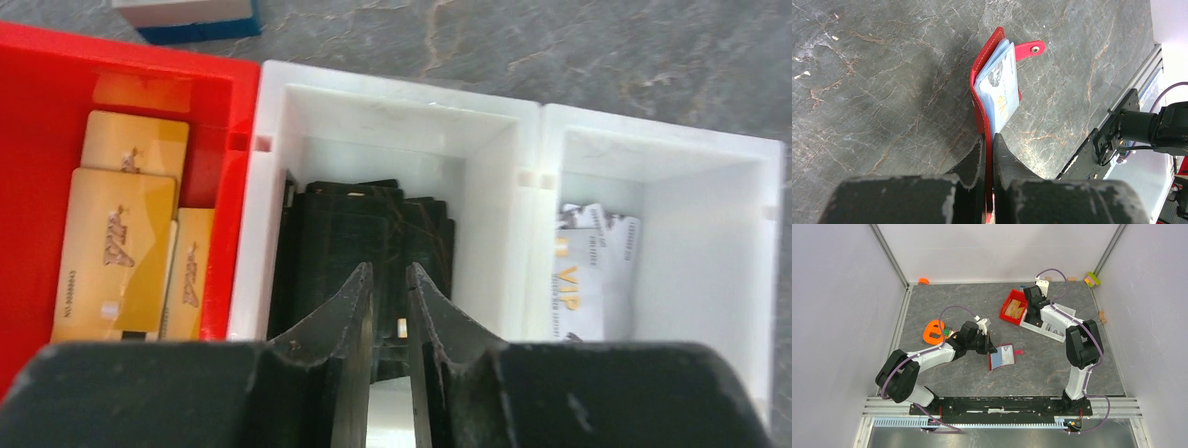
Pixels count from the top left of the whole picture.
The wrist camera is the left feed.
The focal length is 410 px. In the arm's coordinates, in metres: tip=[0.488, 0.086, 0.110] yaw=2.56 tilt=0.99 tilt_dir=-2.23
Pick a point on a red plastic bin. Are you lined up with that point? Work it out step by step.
Red plastic bin: pixel (38, 113)
Going straight down, the gripper lands at: (374, 267)
Error right in the picture: about -0.156 m
Error up in the picture: about 0.071 m
Picture right, in the arm's axes = (cos(yaw), sin(yaw)) = (cos(2.56), sin(2.56)) = (-0.836, 0.549)
Picture up, in the arm's axes = (-sin(yaw), cos(yaw)) = (-0.549, -0.836)
Move = error right * picture right + error up * picture up = -0.156 * (-0.836, 0.549) + 0.071 * (-0.549, -0.836) = (0.091, -0.145) m
New position = tip + move = (0.488, 0.086) + (0.091, -0.145) = (0.579, -0.059) m
Distance to move = sqrt(0.091^2 + (-0.145)^2) = 0.171 m
Lined up (within 0.02 m)? 0.171 >= 0.02, so no
